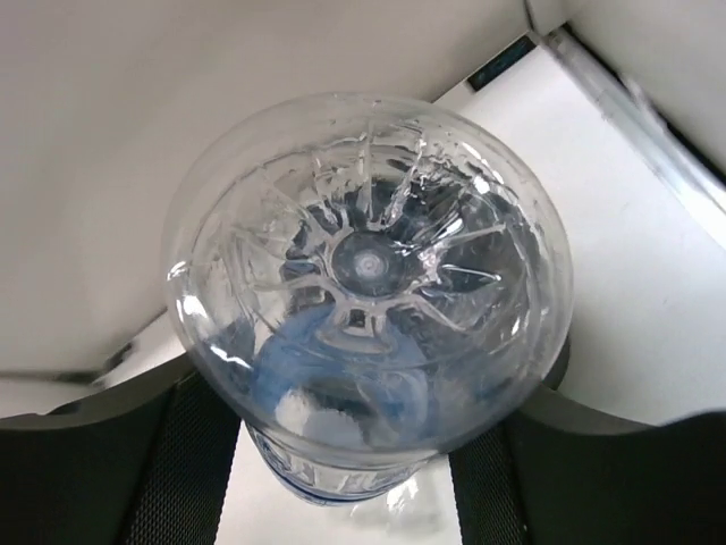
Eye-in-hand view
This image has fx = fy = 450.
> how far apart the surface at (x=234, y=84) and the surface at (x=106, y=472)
around 23.4 in
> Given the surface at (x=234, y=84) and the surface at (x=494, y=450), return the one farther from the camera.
the surface at (x=234, y=84)
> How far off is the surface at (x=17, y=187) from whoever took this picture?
around 23.1 in
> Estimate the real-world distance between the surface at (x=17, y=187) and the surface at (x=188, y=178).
around 8.5 in
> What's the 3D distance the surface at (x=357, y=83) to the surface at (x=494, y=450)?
around 25.3 in
